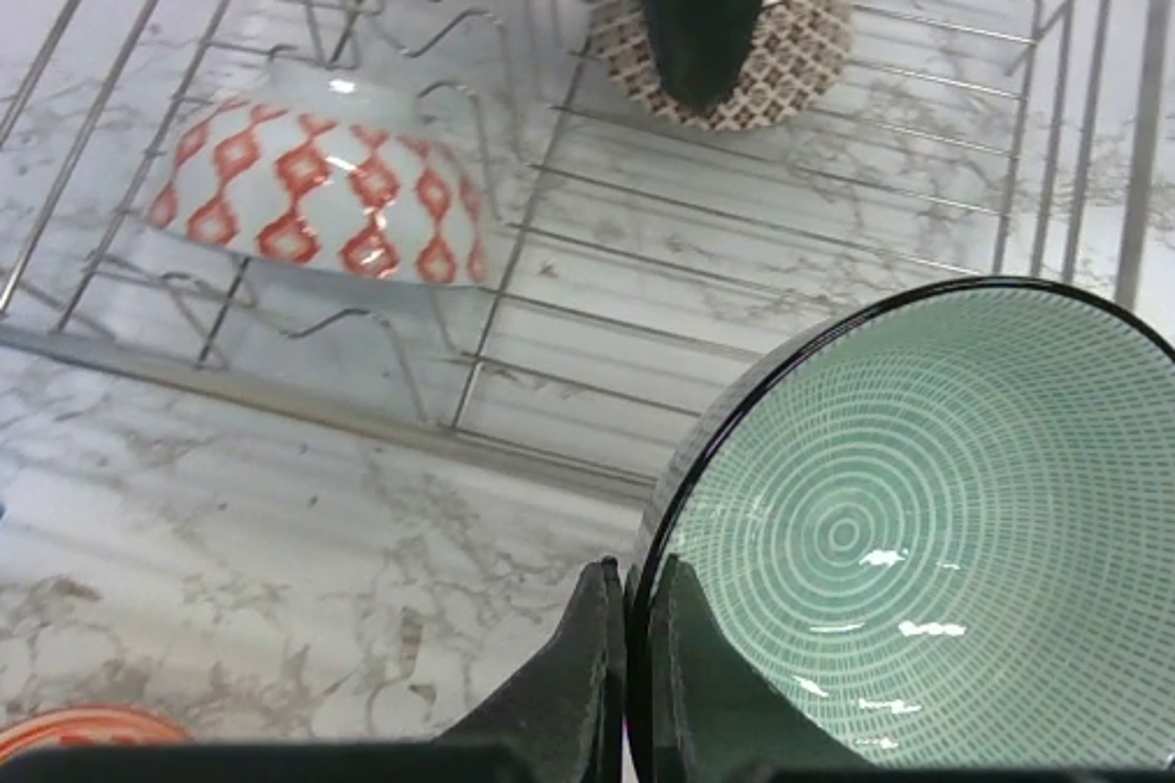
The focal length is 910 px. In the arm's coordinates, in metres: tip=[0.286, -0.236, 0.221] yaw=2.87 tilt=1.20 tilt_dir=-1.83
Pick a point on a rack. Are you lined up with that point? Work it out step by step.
Rack: at (665, 252)
Spot straight below the gripper: (644, 583)
Gap right in the picture ~ -0.003 m
Gap up in the picture ~ 0.187 m
Picture right, in the arm's axes = (cos(yaw), sin(yaw)) = (cos(2.87), sin(2.87)) = (-0.963, 0.268)
Picture up, in the arm's axes = (-sin(yaw), cos(yaw)) = (-0.268, -0.963)
Move = gap right * picture right + gap up * picture up = -0.003 * (-0.963, 0.268) + 0.187 * (-0.268, -0.963) = (-0.047, -0.181) m
New position = tip + move = (0.286, -0.236) + (-0.047, -0.181) = (0.239, -0.417) m
Distance to move = sqrt((-0.047)**2 + (-0.181)**2) = 0.187 m
Lined up (within 0.02 m)? 0.187 >= 0.02, so no
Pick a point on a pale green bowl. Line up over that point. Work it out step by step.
Pale green bowl: at (953, 514)
Spot straight below the gripper: (644, 583)
Gap right in the picture ~ 0.058 m
Gap up in the picture ~ 0.017 m
Picture right, in the arm's axes = (cos(yaw), sin(yaw)) = (cos(2.87), sin(2.87)) = (-0.963, 0.268)
Picture up, in the arm's axes = (-sin(yaw), cos(yaw)) = (-0.268, -0.963)
Move = gap right * picture right + gap up * picture up = 0.058 * (-0.963, 0.268) + 0.017 * (-0.268, -0.963) = (-0.060, -0.001) m
New position = tip + move = (0.286, -0.236) + (-0.060, -0.001) = (0.226, -0.237) m
Distance to move = sqrt((-0.060)**2 + (-0.001)**2) = 0.060 m
Lined up to begin with (within 0.02 m)? 0.060 >= 0.02, so no
